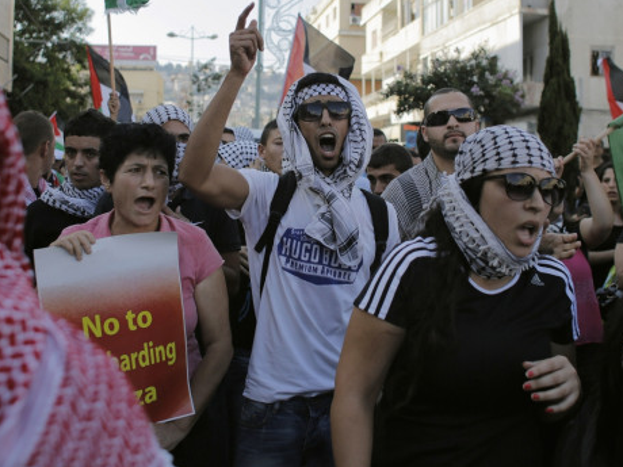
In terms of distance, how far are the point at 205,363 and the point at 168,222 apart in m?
0.60

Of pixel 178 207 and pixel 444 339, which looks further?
pixel 178 207

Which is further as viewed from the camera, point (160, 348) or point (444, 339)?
point (160, 348)

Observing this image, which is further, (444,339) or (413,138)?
(413,138)

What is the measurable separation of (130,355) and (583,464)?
159cm

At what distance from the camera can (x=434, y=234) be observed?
258 centimetres

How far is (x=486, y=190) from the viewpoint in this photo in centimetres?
256

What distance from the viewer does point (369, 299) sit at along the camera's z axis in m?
2.38

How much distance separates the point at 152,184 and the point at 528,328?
1.58 meters

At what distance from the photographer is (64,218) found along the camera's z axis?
3.55 metres

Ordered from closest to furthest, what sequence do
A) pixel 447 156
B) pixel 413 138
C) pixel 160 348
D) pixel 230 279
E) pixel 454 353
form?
pixel 454 353
pixel 160 348
pixel 230 279
pixel 447 156
pixel 413 138

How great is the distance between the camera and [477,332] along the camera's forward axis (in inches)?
93.6

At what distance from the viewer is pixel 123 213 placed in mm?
3054

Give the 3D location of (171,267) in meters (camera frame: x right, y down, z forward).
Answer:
(-0.54, 0.13, 2.84)

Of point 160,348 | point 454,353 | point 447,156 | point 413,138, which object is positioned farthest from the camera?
point 413,138

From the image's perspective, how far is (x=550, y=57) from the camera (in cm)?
2721

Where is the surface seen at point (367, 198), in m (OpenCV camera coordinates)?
(0.25, -0.16, 3.39)

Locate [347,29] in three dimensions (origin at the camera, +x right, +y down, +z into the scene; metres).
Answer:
(3.03, -17.33, 62.32)

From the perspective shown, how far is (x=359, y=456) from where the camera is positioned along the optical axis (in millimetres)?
2351

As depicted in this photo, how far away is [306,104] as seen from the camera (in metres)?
3.39

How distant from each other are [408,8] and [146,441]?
144 ft

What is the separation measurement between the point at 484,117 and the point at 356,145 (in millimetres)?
24260

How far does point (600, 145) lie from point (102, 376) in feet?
14.3
